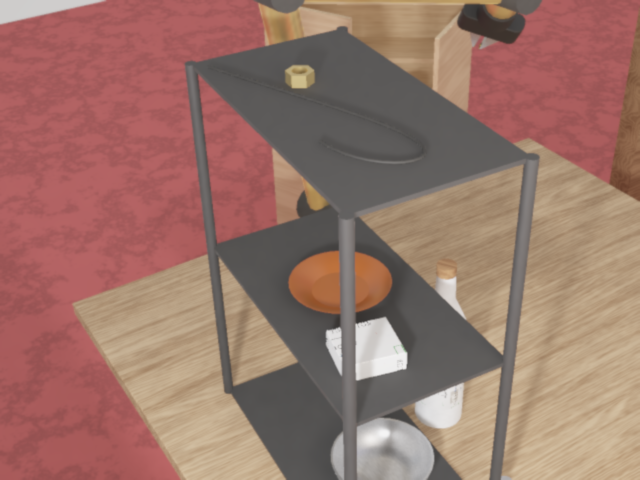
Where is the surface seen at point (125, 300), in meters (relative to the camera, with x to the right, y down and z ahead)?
(-0.378, 0.118, 1.808)

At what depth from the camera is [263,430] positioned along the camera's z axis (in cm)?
150.6

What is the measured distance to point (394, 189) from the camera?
970 mm

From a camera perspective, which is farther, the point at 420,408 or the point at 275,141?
the point at 420,408

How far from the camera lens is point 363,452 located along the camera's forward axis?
1.451m

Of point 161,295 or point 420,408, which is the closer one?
point 420,408

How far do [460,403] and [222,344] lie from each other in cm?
39.8

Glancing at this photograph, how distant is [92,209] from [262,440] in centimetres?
241.3

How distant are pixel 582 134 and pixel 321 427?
294.3 cm

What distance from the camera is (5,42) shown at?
203.31 inches

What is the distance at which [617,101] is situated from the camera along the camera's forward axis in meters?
4.355

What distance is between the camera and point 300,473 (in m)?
1.430

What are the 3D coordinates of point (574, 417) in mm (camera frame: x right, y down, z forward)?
(415, 290, 1518)

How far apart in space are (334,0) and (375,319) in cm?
54.8

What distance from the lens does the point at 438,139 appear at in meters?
1.055

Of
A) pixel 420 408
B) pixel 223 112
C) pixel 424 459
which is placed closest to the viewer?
pixel 424 459

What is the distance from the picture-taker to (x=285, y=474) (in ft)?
4.689

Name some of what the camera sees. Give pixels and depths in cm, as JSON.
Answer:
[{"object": "nut", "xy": [299, 76], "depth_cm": 116.6}, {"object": "box", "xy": [371, 349], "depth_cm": 117.2}]
